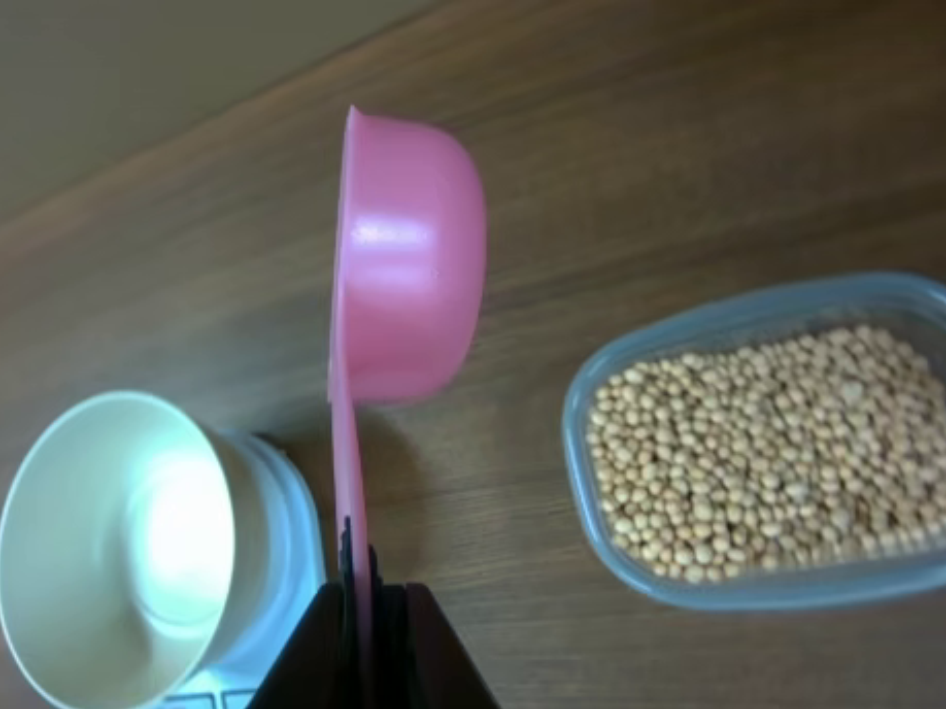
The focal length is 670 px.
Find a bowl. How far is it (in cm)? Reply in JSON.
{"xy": [899, 301], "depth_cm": 25.4}
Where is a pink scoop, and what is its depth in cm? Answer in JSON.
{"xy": [409, 277], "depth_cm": 13.8}
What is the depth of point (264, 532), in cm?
36.3
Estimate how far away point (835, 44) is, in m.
0.349
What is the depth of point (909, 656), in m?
0.283
